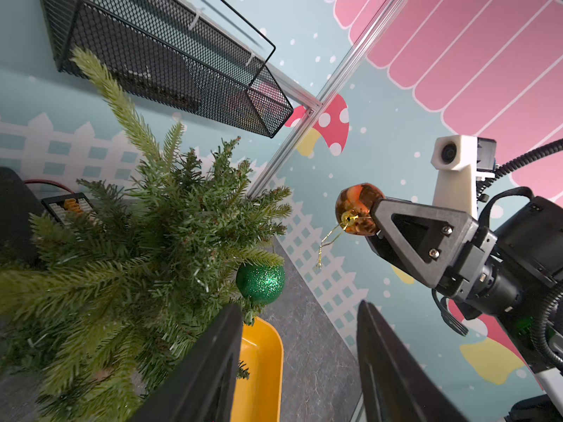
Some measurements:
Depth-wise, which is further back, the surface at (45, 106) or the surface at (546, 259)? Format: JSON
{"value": "surface at (45, 106)"}
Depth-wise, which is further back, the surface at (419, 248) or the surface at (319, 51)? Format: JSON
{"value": "surface at (319, 51)"}
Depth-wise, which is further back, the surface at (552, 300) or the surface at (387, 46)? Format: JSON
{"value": "surface at (387, 46)"}
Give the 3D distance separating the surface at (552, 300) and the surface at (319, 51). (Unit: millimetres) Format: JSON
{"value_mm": 708}
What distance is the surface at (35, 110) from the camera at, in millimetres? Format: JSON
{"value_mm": 419}
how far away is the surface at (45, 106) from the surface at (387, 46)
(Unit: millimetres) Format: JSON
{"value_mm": 830}
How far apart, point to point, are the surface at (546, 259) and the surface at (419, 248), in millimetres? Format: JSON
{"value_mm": 131}
